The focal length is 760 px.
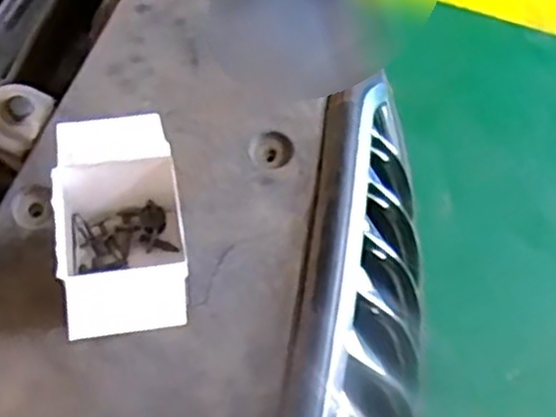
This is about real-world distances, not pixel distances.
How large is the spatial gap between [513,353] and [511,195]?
31.3 centimetres

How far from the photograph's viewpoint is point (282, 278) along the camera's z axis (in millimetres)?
509

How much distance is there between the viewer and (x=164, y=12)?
23.41 inches

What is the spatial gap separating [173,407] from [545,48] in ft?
4.540

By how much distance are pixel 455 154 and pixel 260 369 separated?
1.064 m

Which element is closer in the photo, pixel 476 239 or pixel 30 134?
pixel 30 134

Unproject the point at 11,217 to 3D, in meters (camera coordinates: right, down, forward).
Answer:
(-0.181, 0.006, 0.509)

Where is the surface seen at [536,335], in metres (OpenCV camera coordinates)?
(0.462, 0.228, 1.360)

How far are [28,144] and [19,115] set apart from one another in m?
0.022

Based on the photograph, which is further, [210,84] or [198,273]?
[210,84]

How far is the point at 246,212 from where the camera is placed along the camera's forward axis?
0.524 meters

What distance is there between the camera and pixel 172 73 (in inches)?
22.27

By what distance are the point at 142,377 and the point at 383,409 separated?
0.169 metres

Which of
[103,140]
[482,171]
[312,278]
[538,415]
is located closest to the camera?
[103,140]

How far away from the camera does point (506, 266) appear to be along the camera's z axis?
140.6cm

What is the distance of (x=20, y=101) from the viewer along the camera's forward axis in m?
0.533

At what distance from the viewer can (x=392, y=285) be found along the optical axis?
0.591 meters

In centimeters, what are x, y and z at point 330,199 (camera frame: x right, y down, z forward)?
(3.7, -0.7, 53.3)

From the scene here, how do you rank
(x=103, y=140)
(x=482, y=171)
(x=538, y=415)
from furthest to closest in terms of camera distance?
(x=482, y=171) → (x=538, y=415) → (x=103, y=140)

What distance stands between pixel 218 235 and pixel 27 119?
16.1 centimetres

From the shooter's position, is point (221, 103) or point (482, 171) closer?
point (221, 103)

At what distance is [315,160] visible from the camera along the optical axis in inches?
21.79

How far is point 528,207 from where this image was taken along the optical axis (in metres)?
1.459
